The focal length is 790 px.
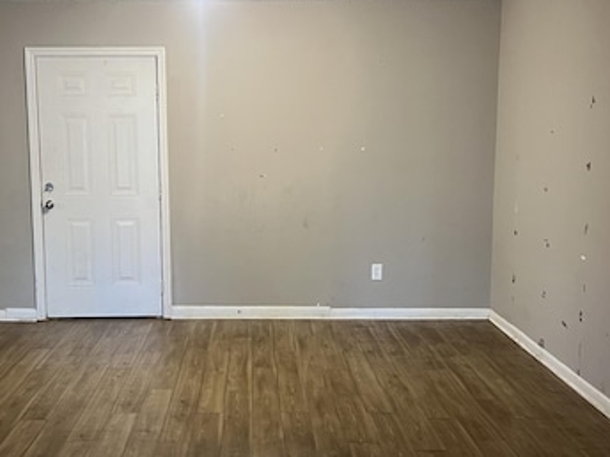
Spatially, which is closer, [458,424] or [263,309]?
[458,424]

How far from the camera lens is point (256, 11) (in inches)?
218

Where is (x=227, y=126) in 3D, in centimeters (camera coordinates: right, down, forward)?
(-56, -73, 561)

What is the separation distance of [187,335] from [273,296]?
78 centimetres

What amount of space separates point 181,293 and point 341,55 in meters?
2.07

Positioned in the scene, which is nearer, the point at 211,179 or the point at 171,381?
the point at 171,381

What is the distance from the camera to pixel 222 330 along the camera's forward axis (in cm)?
547

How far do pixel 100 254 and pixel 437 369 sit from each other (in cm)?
256

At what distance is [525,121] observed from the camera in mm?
5148

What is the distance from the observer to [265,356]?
4876mm

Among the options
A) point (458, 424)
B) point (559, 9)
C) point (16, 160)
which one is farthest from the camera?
point (16, 160)

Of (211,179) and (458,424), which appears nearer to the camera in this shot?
(458,424)

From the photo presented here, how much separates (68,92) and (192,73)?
0.89m

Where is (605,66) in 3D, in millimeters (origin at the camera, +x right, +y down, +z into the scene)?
(1467, -794, 3971)

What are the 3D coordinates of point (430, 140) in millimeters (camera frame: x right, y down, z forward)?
(890, -629, 5719)

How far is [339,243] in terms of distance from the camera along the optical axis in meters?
5.78

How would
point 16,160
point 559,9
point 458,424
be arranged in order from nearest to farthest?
point 458,424 < point 559,9 < point 16,160

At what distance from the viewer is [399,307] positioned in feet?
19.2

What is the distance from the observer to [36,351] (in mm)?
4920

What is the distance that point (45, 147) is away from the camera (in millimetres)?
5521

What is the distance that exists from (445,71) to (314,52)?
0.94m

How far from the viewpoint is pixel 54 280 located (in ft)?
18.6

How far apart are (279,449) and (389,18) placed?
3.33 m
